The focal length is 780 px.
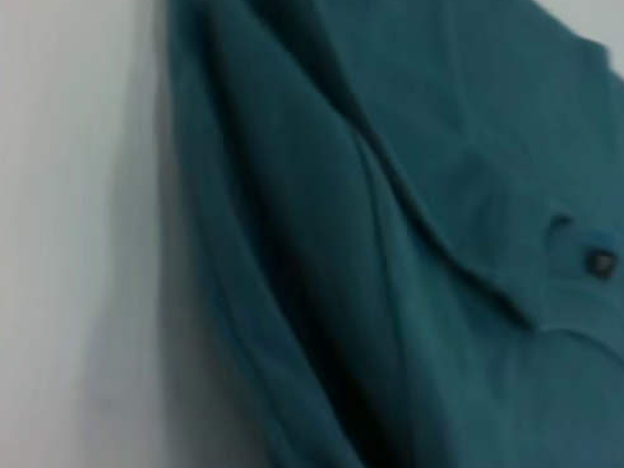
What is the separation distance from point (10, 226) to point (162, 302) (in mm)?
44

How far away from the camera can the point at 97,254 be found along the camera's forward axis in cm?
20.0

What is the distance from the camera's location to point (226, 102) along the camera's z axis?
24.8 cm

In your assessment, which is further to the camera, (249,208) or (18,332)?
(249,208)

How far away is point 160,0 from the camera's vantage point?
0.256 m

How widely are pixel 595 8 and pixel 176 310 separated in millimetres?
501

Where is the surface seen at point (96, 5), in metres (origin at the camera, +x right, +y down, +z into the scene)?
(-0.065, -0.069, 0.234)

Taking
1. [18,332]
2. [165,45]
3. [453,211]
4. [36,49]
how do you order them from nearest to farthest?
1. [18,332]
2. [36,49]
3. [165,45]
4. [453,211]

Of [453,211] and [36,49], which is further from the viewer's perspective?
[453,211]

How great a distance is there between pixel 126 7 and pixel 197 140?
0.049m

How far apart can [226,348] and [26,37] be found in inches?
3.95

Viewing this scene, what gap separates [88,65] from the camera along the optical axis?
223 millimetres

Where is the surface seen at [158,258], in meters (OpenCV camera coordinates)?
(-0.042, 0.007, 0.213)

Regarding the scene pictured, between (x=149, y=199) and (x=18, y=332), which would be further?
(x=149, y=199)

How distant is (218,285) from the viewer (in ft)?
0.723

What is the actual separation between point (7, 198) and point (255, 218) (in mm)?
76

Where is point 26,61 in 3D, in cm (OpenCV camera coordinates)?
(-7.6, -4.6, 20.8)

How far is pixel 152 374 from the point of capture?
197mm

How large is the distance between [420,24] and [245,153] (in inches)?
6.65

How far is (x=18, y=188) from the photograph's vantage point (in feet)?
0.626

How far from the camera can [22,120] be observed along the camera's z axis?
200mm

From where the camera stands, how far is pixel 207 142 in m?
0.235

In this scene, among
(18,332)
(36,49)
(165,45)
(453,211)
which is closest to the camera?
(18,332)
